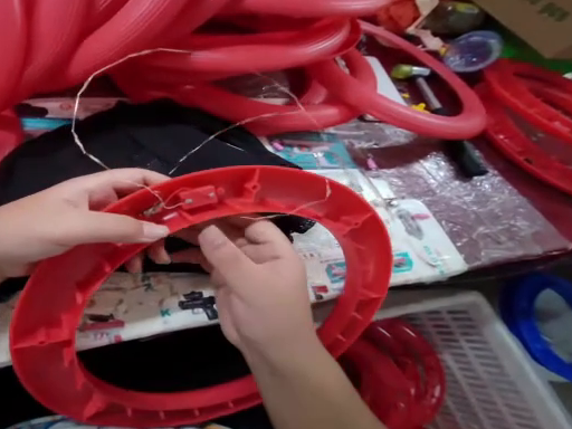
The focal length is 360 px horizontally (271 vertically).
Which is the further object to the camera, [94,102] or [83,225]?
[94,102]

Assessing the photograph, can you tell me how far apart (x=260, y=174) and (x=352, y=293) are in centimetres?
17.8

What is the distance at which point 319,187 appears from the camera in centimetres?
25.6

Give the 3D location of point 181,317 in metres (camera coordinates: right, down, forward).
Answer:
(-0.079, 0.106, 0.279)

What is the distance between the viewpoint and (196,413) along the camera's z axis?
12.04 inches

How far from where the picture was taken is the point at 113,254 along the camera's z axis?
0.659 feet

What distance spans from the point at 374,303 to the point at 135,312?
20.7 cm

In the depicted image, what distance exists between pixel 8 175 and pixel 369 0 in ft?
1.292

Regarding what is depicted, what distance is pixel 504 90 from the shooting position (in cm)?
60.5

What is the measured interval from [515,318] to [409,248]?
0.764 meters

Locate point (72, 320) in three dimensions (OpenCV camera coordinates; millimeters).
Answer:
(-130, 90, 204)

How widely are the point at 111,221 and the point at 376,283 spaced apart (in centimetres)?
24.7

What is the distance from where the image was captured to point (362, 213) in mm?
305

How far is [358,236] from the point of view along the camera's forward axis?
31.1 cm

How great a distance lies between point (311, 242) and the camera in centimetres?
37.5

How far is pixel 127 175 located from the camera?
7.98 inches

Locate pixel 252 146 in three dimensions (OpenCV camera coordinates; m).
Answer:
(-0.032, -0.090, 0.366)

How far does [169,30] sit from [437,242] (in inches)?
14.93

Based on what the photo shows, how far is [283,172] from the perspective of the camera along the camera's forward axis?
23.8 centimetres
